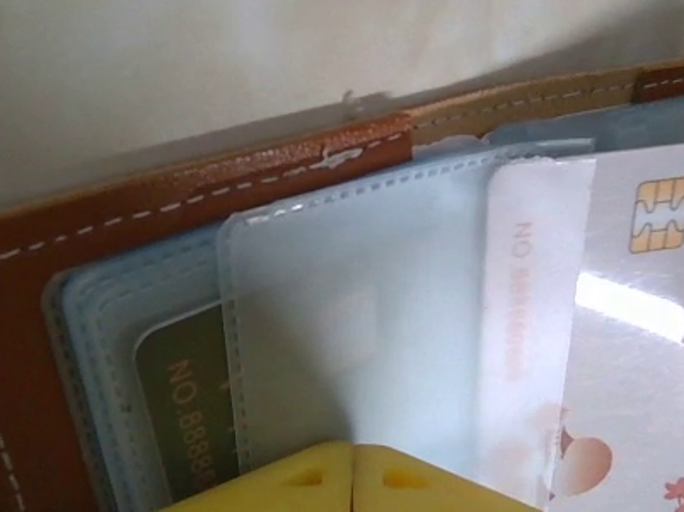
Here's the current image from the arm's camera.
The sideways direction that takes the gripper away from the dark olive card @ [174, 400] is right.
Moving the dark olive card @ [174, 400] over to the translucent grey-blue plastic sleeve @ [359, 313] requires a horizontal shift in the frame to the right.
